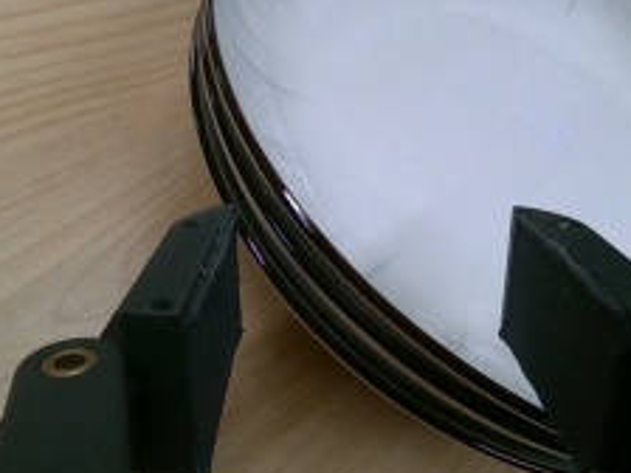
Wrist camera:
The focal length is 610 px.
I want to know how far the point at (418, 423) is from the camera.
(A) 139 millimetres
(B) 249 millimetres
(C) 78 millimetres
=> (A)
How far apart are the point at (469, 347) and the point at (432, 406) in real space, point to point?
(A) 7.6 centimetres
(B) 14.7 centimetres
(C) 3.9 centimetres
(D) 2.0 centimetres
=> (C)
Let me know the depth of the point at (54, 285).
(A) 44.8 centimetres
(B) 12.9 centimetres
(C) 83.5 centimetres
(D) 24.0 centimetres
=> (B)
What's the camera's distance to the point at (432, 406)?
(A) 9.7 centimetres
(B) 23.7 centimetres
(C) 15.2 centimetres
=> (A)
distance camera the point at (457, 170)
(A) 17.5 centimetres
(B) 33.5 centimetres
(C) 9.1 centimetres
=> (A)
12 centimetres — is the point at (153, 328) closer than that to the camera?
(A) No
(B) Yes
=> (B)
